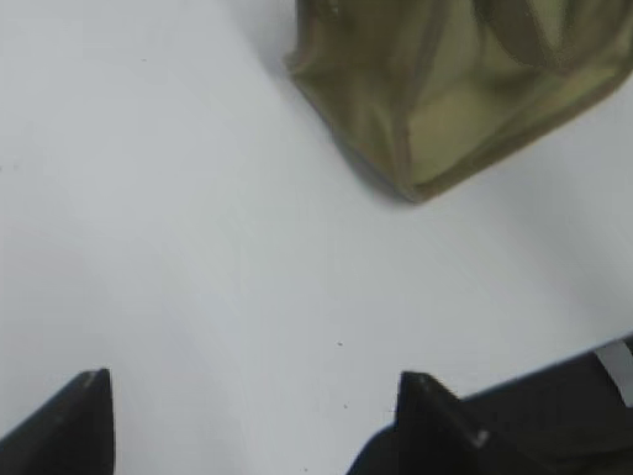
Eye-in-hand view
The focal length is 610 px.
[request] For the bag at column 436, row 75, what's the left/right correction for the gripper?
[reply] Right by 10.0 cm.
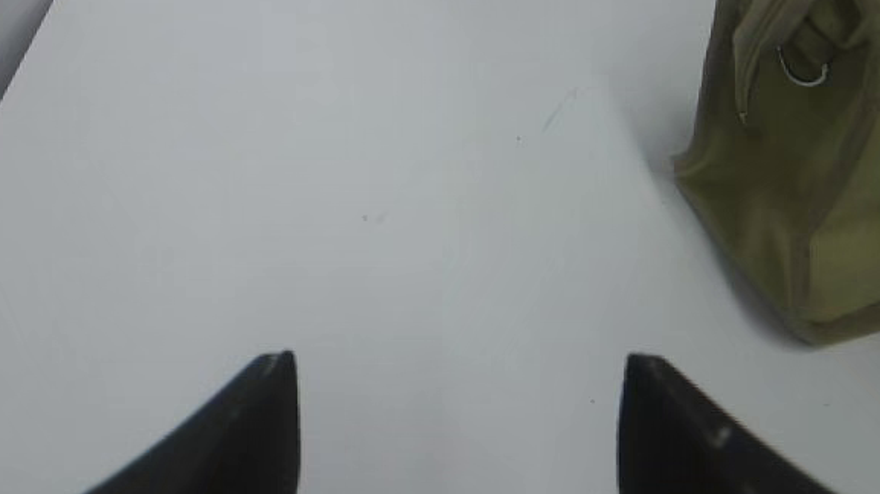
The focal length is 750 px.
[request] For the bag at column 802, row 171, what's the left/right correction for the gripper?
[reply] Right by 18.4 cm.
